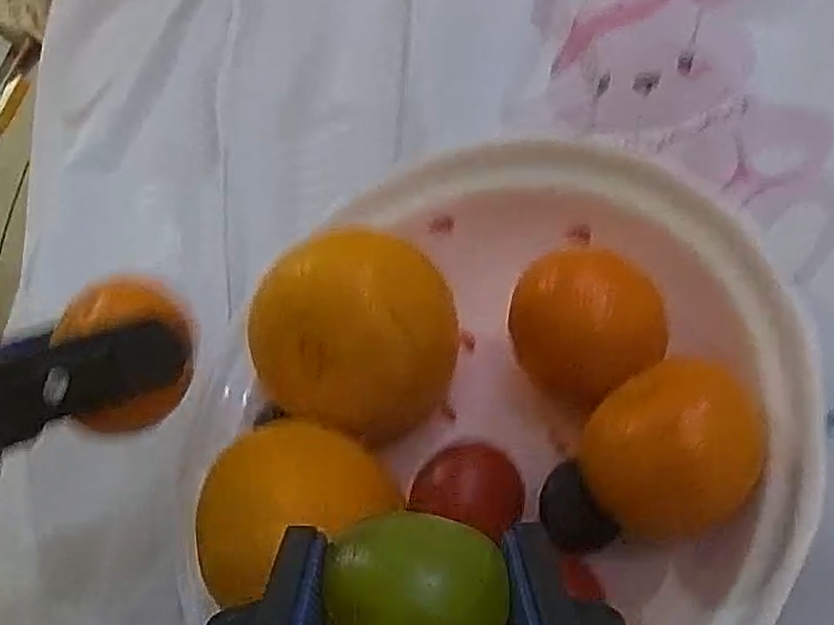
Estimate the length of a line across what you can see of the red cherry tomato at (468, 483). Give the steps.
True size ≈ 2.9 cm
Opposite edges: (422, 466), (524, 504)
Apparent size = √((524 − 422)² + (504 − 466)²) = 109 px
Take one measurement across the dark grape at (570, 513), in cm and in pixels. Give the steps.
True size ≈ 2.3 cm
Opposite edges: (547, 477), (596, 552)
Apparent size = √((596 − 547)² + (552 − 477)²) = 90 px
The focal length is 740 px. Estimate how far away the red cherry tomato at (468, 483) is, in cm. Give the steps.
Distance from the camera = focal length × true size / apparent size = 740 × 2.9 / 109 = 19.7 cm
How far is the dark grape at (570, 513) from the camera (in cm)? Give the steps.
Distance from the camera = focal length × true size / apparent size = 740 × 2.3 / 90 = 18.9 cm
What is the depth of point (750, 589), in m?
0.144
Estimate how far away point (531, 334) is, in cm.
18.9
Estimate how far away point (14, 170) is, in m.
1.832
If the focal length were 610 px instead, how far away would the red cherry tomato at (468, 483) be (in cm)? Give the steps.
Distance from the camera = focal length × true size / apparent size = 610 × 2.9 / 109 = 16.2 cm
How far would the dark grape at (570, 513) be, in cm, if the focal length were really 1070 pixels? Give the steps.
Distance from the camera = focal length × true size / apparent size = 1070 × 2.3 / 90 = 27.3 cm
